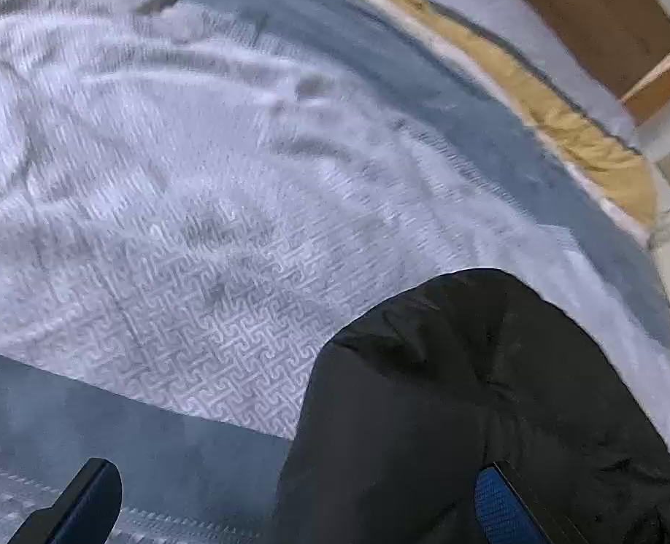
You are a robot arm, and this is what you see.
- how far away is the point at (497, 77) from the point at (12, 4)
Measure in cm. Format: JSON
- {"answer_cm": 77.2}
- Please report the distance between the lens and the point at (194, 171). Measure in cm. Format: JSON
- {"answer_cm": 22.3}
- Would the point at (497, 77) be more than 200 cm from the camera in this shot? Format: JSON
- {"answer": false}
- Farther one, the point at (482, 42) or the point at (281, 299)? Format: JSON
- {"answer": "point at (482, 42)"}
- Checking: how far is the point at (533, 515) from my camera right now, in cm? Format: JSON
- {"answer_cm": 8.0}
